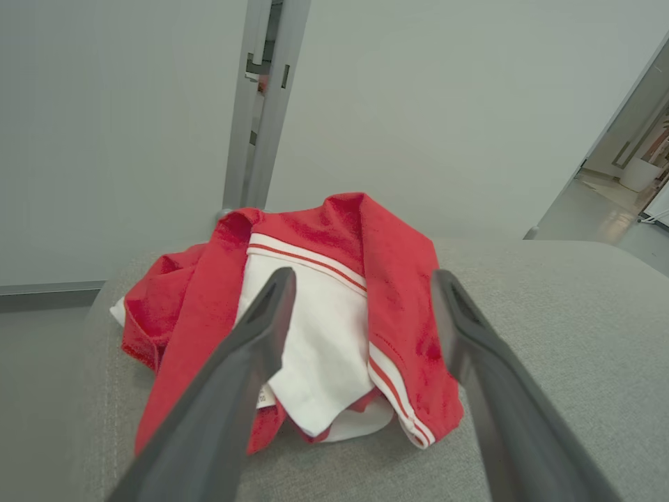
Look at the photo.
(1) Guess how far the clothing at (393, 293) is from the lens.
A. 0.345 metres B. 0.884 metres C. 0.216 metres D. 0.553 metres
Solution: C. 0.216 metres
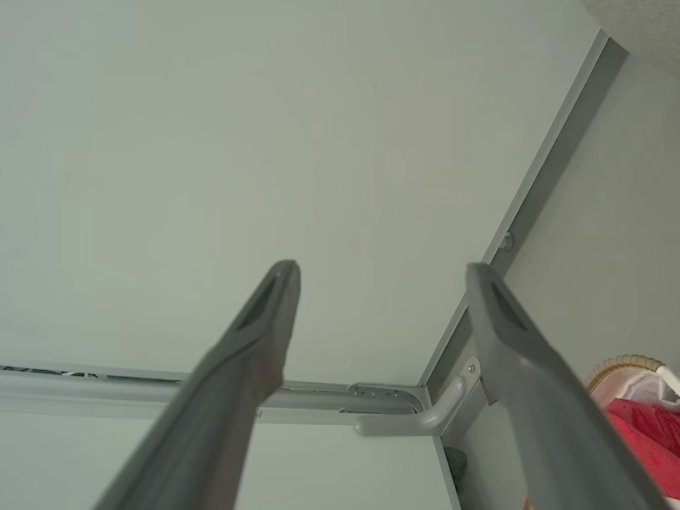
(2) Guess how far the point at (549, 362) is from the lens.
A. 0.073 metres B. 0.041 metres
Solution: A. 0.073 metres
